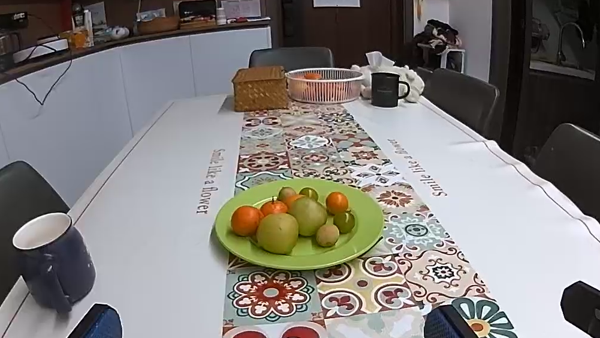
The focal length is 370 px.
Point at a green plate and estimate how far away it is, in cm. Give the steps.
Position in the image: (308, 254)
Endpoints: (214, 224), (383, 224)
Size in pixels = 383 - 214 = 169 px
Real size: about 22.0 cm
Distance = focal length * real size / size in pixels = 370 * 22.0 / 169 = 48.2 cm
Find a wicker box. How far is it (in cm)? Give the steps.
Position in the image: (258, 88)
Endpoints: (233, 90), (285, 86)
Size in pixels = sqrt((285 - 233)^2 + (90 - 86)^2) = 52 px
Real size: about 15.2 cm
Distance = focal length * real size / size in pixels = 370 * 15.2 / 52 = 108.2 cm
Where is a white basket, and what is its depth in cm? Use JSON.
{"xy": [338, 86], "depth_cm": 106.5}
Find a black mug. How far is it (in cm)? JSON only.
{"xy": [59, 272], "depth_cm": 35.2}
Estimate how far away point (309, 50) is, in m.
1.526
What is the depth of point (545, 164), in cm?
59.3
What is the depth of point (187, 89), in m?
2.082
